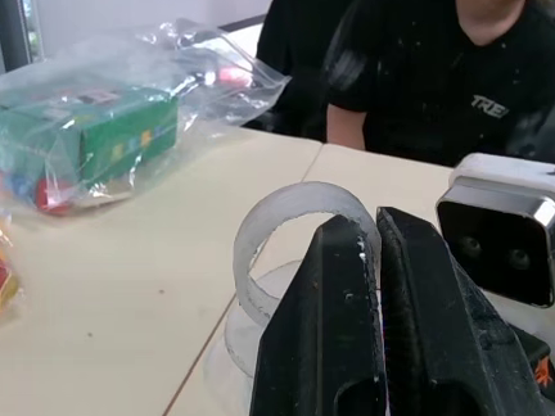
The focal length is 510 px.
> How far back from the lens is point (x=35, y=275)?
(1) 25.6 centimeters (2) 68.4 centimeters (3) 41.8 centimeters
3
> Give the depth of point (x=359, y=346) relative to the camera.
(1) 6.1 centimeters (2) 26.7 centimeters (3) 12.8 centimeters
1
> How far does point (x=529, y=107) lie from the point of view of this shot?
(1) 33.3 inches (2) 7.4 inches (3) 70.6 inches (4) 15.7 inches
1
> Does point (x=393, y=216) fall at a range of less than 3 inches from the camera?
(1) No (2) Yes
1
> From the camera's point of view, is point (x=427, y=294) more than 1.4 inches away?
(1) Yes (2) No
1
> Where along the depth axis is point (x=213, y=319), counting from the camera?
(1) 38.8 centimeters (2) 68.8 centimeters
1
